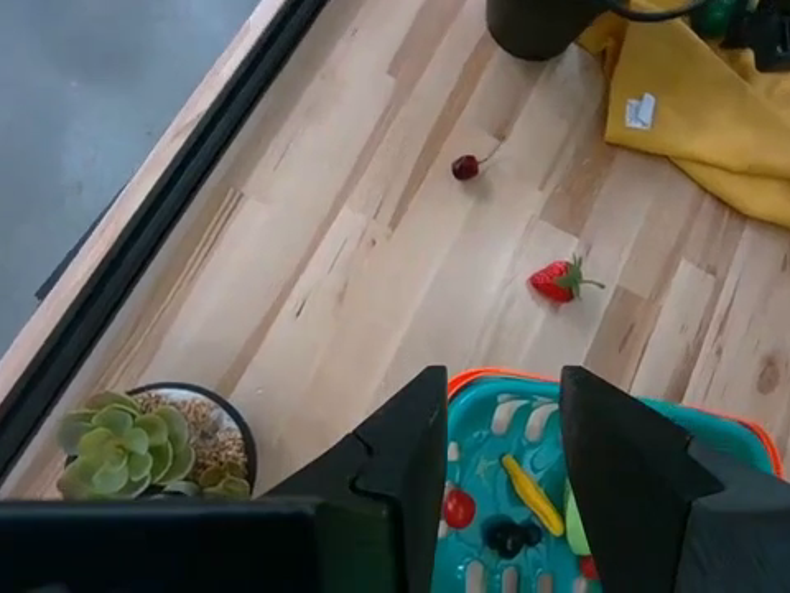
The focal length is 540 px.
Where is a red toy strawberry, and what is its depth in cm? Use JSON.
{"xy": [557, 280], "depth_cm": 40.0}
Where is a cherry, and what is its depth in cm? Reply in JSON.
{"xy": [458, 504], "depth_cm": 36.7}
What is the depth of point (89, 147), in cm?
119.1
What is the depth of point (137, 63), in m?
1.245
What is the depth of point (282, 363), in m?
0.380
